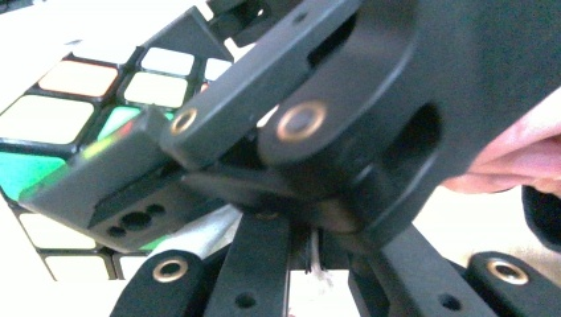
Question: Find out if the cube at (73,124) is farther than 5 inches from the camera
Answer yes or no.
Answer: no

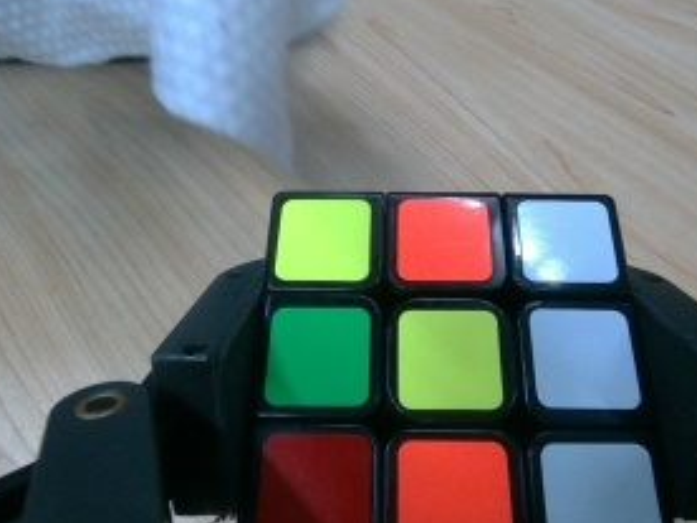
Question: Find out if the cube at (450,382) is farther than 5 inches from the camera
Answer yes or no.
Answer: no

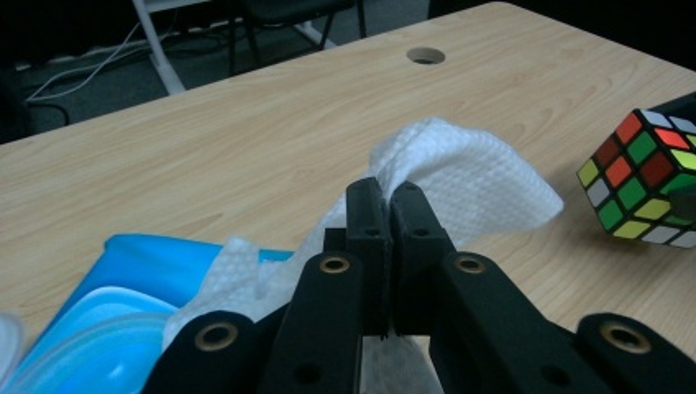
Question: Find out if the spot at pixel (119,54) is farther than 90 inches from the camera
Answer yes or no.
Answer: no

